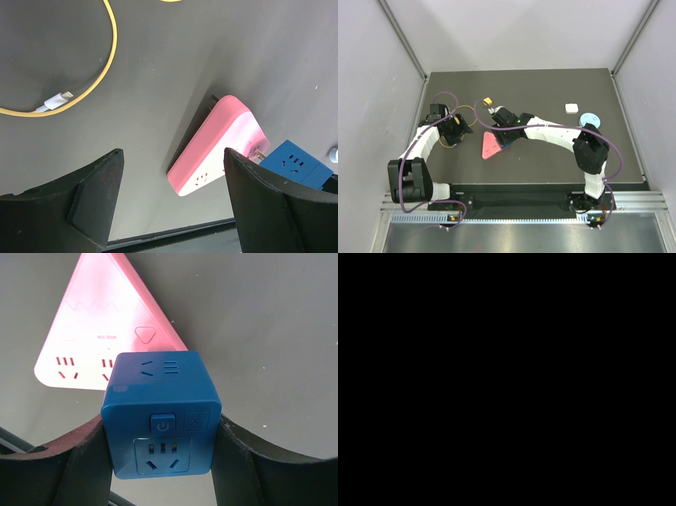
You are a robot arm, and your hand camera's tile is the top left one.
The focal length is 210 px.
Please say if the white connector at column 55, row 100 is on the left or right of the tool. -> Left.
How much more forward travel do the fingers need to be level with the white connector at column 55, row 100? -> 1.3in.
